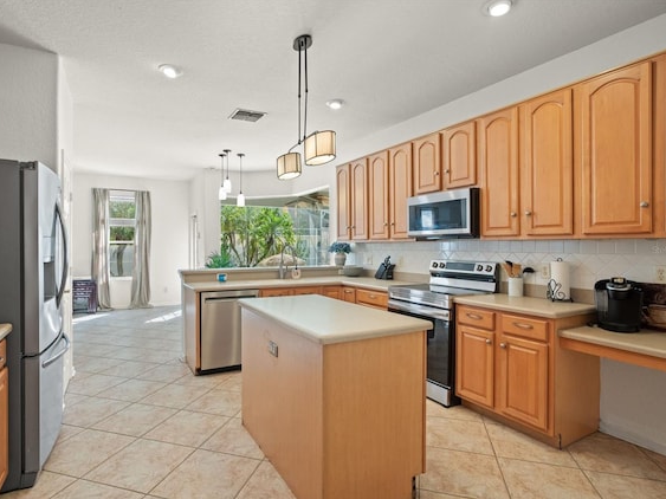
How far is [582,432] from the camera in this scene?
2632 mm

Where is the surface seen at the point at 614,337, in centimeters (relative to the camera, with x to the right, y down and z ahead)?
(157, 49, 225)

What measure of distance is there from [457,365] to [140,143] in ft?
15.8

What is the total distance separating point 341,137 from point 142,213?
15.9 feet

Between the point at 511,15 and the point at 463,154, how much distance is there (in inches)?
45.9

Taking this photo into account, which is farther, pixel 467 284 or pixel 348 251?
pixel 348 251

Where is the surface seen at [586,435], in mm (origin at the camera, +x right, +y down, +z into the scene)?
(1675, 1237, 2661)

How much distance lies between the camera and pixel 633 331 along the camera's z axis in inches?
92.3

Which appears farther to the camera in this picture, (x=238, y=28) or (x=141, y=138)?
(x=141, y=138)

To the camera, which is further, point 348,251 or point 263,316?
point 348,251

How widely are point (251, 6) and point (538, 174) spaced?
2202 mm

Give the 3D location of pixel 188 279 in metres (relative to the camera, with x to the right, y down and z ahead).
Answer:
(-1.58, 0.33, 4.17)

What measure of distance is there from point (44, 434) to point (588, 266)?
358 cm

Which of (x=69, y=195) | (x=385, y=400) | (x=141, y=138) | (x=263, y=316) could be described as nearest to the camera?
(x=385, y=400)

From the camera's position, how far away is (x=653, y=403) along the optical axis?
2.52 m

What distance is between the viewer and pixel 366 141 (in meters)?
5.07

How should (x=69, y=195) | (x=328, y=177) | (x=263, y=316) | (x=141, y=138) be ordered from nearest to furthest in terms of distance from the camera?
1. (x=263, y=316)
2. (x=69, y=195)
3. (x=141, y=138)
4. (x=328, y=177)

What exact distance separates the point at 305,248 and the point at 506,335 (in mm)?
4690

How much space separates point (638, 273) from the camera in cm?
259

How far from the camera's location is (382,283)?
4224 millimetres

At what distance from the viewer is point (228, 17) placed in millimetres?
2329

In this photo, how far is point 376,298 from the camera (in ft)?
13.0

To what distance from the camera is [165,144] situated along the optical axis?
5305 millimetres
